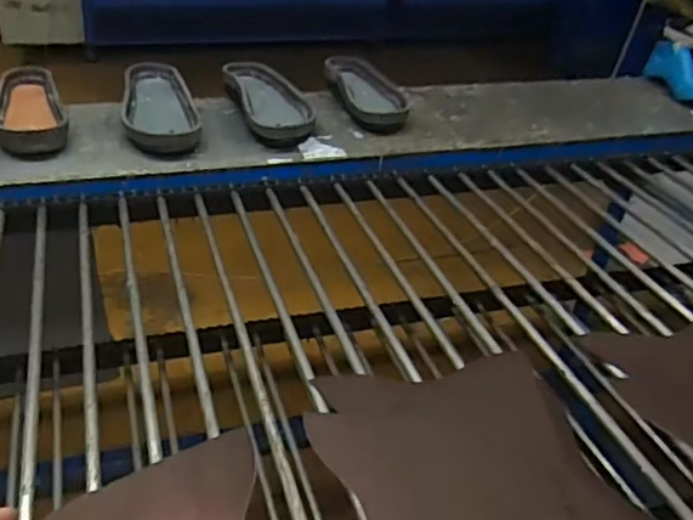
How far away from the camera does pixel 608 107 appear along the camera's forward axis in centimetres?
138.4

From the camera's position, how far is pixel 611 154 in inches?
50.85

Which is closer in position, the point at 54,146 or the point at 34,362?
the point at 34,362

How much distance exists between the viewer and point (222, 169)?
1091mm

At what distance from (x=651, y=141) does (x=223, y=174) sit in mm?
807

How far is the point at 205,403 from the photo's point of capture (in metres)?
0.698

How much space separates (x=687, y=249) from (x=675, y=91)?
0.529 metres

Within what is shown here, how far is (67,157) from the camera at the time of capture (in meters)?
1.051

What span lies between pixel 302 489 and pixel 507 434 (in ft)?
1.229

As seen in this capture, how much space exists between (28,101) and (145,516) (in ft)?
2.676

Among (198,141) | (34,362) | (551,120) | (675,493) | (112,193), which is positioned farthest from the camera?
(551,120)

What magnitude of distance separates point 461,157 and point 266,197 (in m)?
0.367

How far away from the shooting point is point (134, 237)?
978 mm

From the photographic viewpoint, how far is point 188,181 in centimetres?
106.6

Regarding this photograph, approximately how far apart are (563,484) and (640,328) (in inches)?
12.68

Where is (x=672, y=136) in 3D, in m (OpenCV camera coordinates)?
(0.625, -0.236, 1.361)

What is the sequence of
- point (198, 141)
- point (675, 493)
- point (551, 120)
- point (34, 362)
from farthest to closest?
point (551, 120)
point (198, 141)
point (34, 362)
point (675, 493)

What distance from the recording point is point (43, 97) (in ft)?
3.739

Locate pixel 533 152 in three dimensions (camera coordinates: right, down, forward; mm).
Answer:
(333, -192, 1256)

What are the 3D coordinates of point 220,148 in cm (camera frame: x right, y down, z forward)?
(-20.7, -18.2, 112.7)

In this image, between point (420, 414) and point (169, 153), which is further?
point (169, 153)

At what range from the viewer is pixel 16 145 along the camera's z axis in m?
1.049

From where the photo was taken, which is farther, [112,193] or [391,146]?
[391,146]
